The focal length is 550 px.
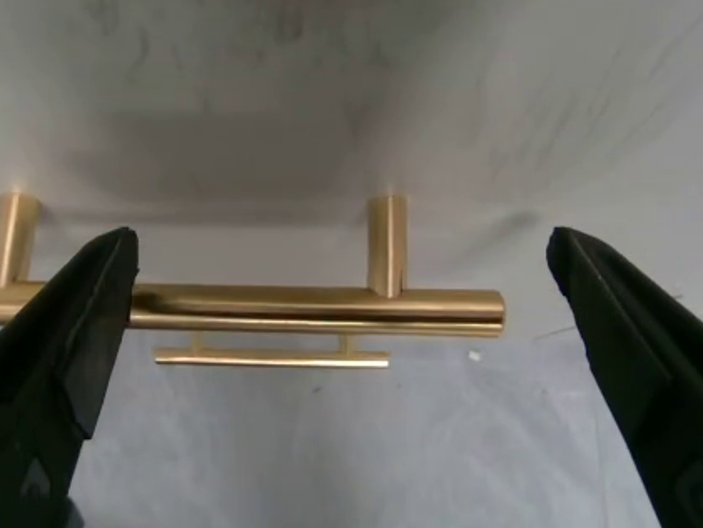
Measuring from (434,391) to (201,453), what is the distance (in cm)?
24.8

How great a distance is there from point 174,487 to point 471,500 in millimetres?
296

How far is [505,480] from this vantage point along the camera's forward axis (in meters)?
0.558

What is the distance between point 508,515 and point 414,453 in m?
0.106

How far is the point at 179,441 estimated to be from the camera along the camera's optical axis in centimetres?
54.6

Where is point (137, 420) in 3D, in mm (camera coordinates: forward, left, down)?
(548, 221, 161)

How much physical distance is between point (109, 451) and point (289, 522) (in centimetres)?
19.5

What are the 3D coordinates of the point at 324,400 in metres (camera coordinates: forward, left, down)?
(0.568, 0.029, 0.141)

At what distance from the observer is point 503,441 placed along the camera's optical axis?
56.8 cm

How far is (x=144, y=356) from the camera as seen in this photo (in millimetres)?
566

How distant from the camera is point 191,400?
558 millimetres

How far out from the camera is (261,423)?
55.7cm

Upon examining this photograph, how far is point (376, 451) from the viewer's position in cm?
55.7

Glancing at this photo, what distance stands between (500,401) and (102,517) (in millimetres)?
417

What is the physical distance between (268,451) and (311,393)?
73 millimetres

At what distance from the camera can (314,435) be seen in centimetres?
55.7

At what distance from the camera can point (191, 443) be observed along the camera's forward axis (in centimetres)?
54.7

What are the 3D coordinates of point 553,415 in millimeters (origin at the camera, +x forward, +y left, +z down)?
(580, -206, 155)
